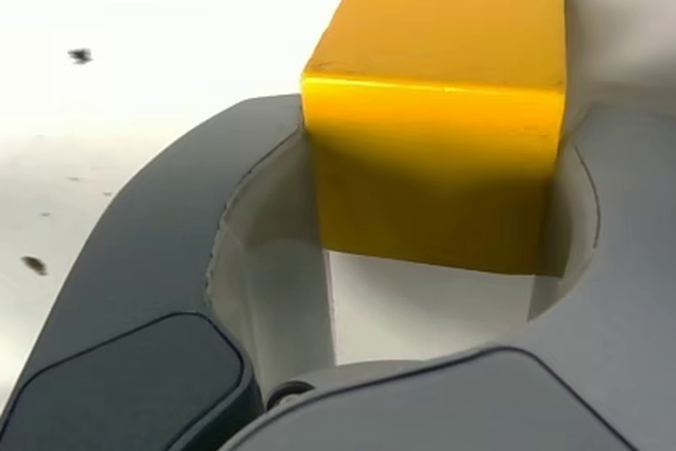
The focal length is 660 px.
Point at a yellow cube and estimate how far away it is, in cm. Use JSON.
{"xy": [435, 73], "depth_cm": 9.8}
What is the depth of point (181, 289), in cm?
7.8
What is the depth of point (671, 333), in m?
0.06
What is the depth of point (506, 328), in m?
0.19
